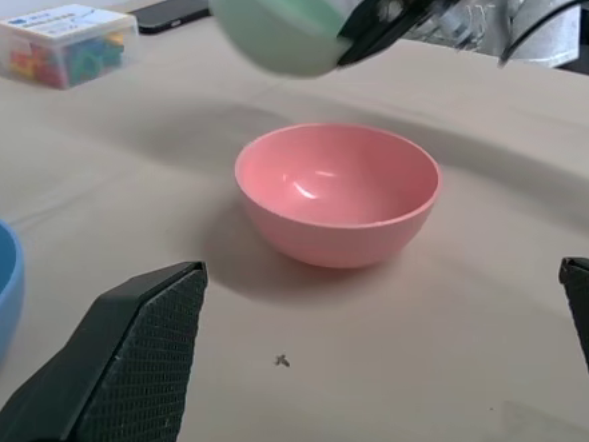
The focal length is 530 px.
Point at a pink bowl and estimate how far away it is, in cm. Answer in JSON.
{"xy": [338, 195], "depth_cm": 39.9}
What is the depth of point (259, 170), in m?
0.375
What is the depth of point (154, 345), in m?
0.075
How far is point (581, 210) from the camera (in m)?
0.427
